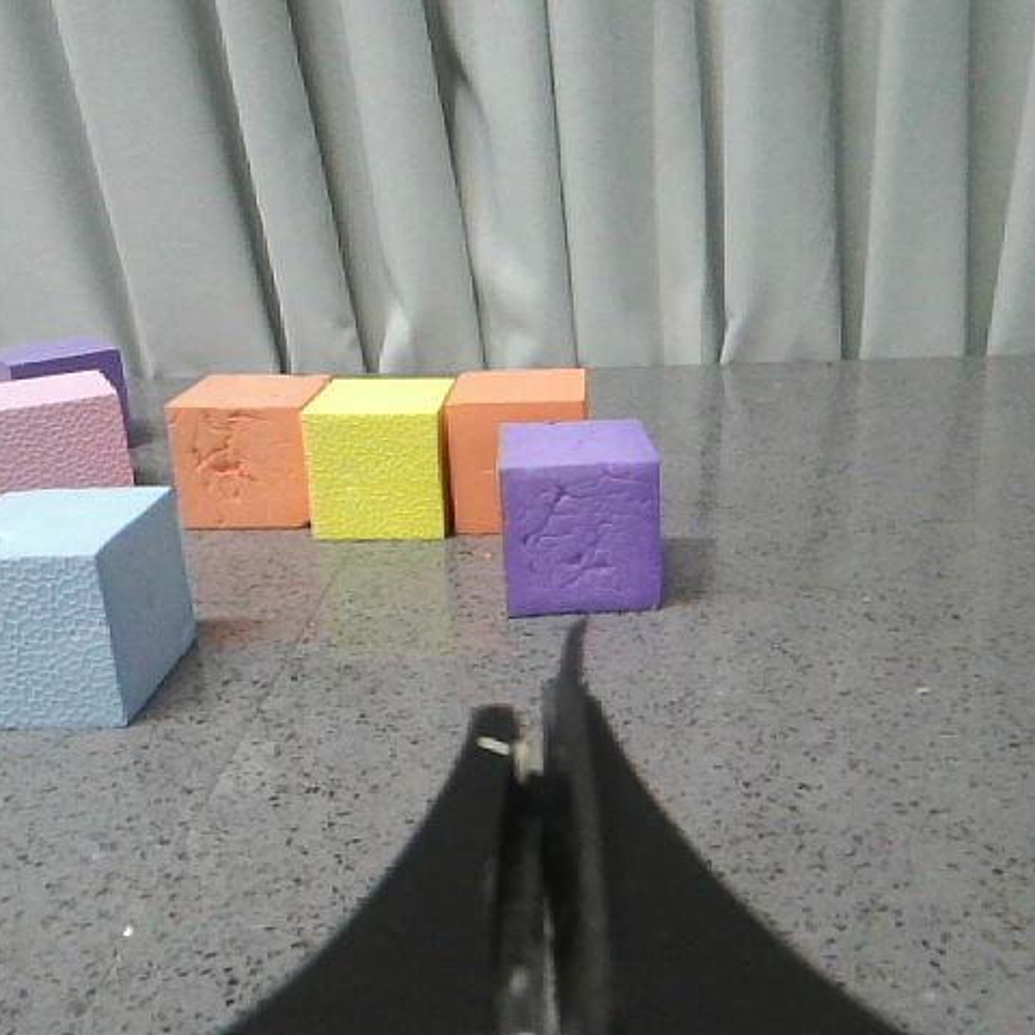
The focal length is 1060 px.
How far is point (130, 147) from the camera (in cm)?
73.5
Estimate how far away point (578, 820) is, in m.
0.09
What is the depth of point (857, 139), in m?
0.72
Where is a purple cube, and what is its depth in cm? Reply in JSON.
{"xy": [581, 516], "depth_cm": 38.2}
